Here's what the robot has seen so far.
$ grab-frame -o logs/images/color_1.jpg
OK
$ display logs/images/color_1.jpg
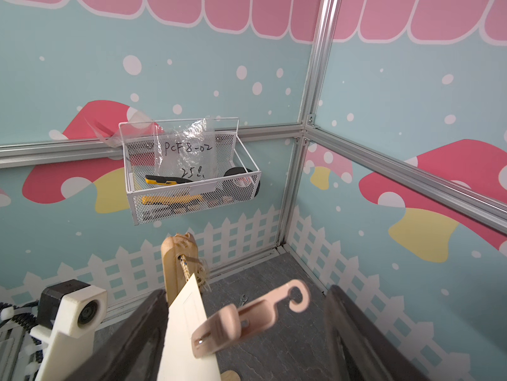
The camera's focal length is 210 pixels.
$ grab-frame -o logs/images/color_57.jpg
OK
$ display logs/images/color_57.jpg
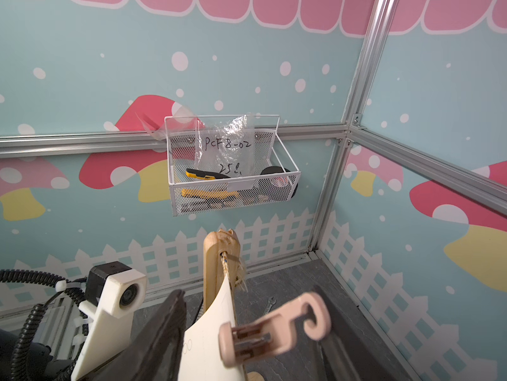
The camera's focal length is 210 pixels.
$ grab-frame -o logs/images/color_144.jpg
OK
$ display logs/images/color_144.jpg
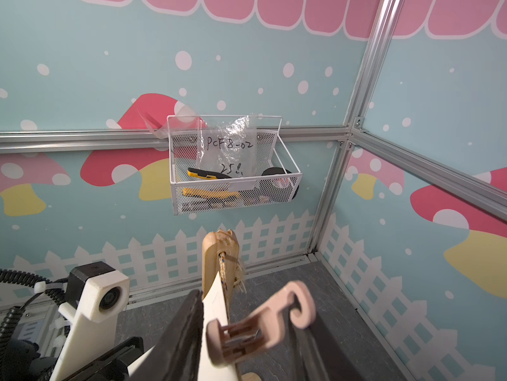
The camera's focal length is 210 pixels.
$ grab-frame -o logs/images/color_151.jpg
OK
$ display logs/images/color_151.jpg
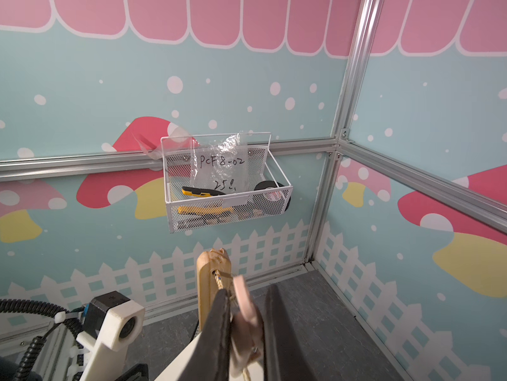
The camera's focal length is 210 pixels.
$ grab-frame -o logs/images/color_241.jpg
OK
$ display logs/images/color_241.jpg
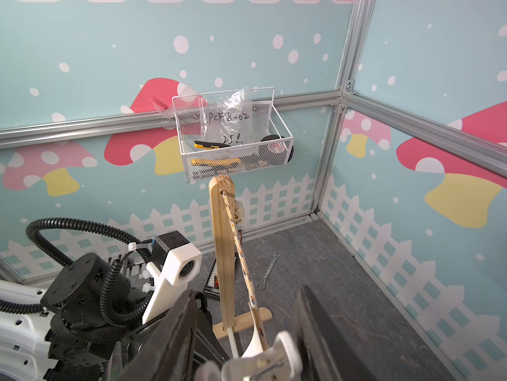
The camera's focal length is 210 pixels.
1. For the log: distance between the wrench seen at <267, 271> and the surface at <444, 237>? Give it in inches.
~17.1 inches.
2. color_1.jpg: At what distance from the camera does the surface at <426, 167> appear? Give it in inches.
~16.9 inches.
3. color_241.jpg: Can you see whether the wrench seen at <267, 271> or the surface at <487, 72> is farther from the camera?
The wrench seen at <267, 271>.
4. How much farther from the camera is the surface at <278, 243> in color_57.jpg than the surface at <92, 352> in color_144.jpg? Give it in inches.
22.9 inches.
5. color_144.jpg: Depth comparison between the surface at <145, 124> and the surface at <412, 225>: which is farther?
The surface at <412, 225>.
